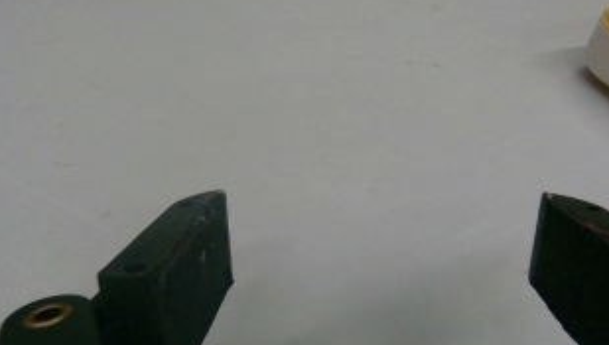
* **pixel (x=464, y=91) z-depth:** 27 cm
* **pixel (x=58, y=231) z-depth:** 18 cm
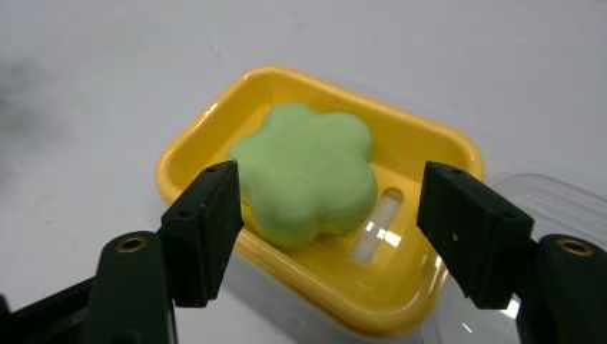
* **pixel (x=594, y=220) z-depth:** 14 cm
* **the green flower-shaped soap seen at (x=308, y=172) z-depth:** 12 cm
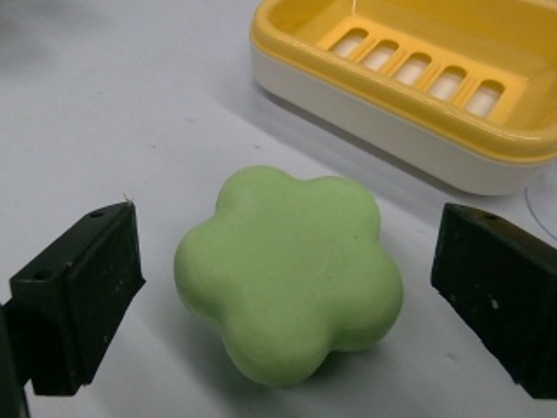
* **the green flower-shaped soap seen at (x=289, y=276) z-depth:** 10 cm
* **pixel (x=470, y=209) z-depth:** 9 cm
